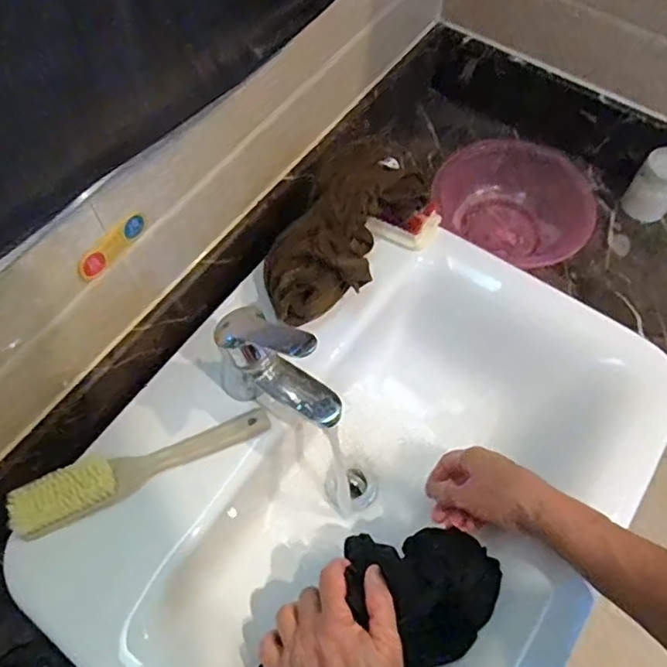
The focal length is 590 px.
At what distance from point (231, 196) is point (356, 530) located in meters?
0.38

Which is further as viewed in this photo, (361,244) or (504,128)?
(504,128)

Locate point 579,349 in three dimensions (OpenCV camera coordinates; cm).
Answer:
(26.6, 1.7, 63.4)

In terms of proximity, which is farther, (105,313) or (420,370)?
(420,370)

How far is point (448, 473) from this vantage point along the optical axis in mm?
570

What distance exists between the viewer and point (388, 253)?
64.7 cm

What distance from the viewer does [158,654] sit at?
482 mm

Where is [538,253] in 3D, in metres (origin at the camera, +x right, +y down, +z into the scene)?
(0.266, -0.104, 0.764)

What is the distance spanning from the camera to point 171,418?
0.56 m

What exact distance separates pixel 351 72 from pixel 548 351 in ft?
1.33

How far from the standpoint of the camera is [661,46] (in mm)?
669

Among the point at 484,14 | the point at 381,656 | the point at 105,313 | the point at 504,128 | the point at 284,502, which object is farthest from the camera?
the point at 504,128

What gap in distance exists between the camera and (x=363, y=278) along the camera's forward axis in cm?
57.3

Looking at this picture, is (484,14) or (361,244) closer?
(361,244)

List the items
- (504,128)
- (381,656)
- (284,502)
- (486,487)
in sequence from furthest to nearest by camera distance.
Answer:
(504,128)
(284,502)
(486,487)
(381,656)

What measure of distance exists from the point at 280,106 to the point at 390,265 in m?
0.20

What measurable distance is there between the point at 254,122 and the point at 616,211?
0.53 metres

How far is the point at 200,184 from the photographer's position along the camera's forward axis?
0.58m

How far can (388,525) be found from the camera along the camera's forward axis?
645 mm

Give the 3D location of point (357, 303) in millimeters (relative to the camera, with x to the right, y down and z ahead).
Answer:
(27, -33, 658)

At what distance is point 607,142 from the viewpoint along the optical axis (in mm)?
796

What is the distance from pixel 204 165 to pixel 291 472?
32.9cm

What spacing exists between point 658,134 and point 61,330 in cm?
73.4
